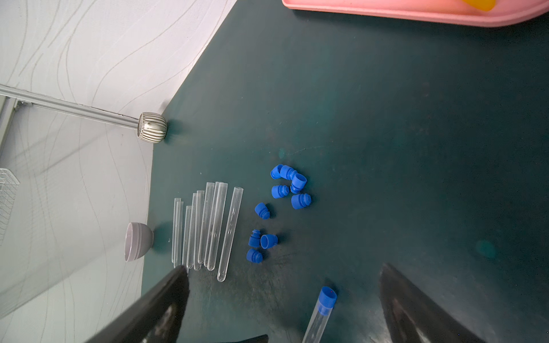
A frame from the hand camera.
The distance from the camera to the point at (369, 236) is 7.1 inches.
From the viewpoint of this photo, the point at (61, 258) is 24.1 inches away.
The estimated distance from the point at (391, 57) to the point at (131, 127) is 39.1 inches.
